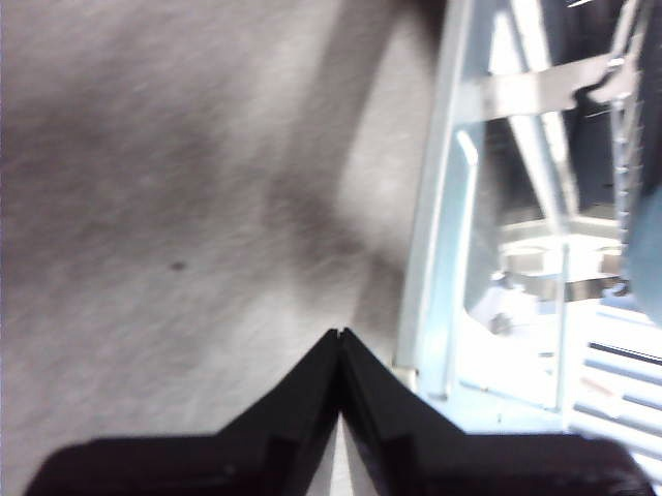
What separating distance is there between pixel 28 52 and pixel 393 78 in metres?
0.149

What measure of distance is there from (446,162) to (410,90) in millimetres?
86

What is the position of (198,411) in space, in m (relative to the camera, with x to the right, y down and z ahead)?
(-0.044, 0.052, 0.149)

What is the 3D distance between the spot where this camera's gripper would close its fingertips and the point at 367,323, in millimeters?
108

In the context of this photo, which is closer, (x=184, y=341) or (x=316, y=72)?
(x=184, y=341)

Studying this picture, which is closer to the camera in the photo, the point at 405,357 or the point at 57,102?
the point at 57,102

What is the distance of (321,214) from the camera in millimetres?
185

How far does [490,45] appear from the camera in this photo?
0.215 metres

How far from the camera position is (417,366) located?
132mm

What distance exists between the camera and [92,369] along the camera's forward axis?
11.9cm

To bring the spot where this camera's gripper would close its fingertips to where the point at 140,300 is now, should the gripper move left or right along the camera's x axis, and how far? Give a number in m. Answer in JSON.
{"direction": "left", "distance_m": 0.054}

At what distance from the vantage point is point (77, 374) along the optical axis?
0.116 meters

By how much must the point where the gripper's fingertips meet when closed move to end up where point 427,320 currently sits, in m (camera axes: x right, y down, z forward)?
(0.027, -0.007, 0.022)

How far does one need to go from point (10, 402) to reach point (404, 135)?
18.5 cm

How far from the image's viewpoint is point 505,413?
286mm

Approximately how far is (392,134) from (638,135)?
121 millimetres

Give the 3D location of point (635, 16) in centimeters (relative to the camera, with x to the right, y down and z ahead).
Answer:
(13.3, -10.5, 21.0)

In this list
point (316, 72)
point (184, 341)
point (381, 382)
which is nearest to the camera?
point (381, 382)

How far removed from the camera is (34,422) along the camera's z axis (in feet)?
0.358

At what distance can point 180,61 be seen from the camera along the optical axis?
125 mm

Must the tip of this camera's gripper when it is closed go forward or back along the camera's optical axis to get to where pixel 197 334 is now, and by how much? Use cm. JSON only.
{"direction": "forward", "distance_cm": 2.1}

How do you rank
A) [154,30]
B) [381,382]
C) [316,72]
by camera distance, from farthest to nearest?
[316,72] > [154,30] > [381,382]

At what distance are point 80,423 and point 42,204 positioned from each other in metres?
0.056

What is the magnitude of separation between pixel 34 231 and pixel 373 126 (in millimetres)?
140

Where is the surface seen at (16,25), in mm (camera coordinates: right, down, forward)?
(-65, -45, 94)

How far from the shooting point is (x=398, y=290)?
25.0cm

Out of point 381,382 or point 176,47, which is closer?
point 381,382
